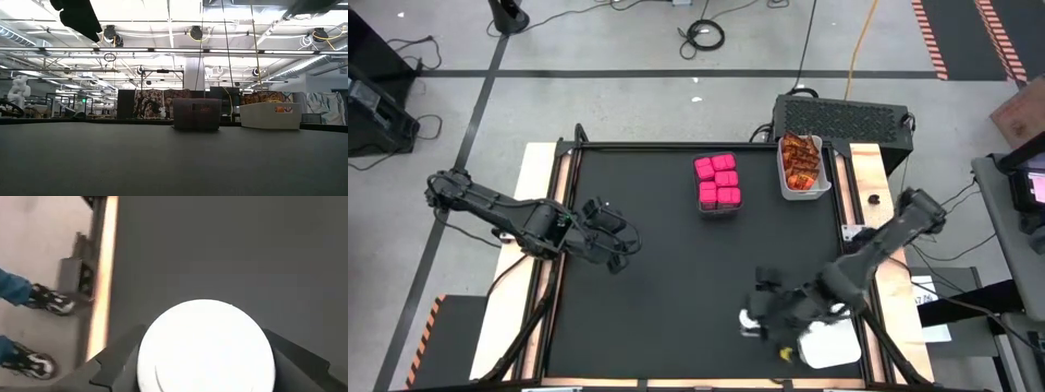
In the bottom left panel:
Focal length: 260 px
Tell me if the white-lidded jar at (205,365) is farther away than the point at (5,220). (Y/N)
N
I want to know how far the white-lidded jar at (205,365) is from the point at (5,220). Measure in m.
1.671 m
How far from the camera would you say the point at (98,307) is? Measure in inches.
13.4 in
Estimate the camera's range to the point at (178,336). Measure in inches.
3.6 in
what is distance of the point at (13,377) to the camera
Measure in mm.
1155 mm
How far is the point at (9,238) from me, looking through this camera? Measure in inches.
54.6 in
